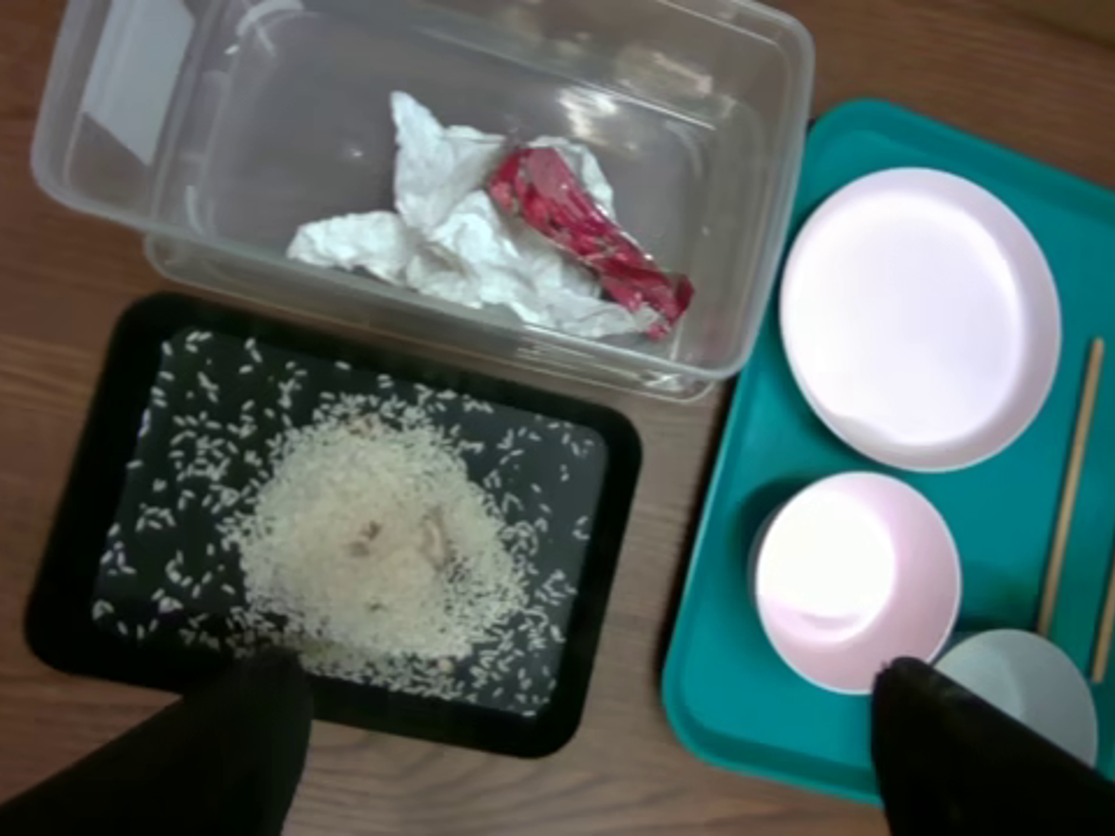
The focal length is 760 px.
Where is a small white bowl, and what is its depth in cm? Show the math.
Pixel: (921, 310)
Edges: (921, 170), (921, 470)
Size in pixels = 470 - 170 = 300 px
Physical size ≈ 18.5 cm
Depth = focal length · physical size / size in pixels = 760 · 18.5 / 300 = 46.9 cm
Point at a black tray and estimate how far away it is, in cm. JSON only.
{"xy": [77, 646], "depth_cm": 38.1}
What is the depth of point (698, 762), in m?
0.440
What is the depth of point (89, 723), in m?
0.386
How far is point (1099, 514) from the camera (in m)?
0.494
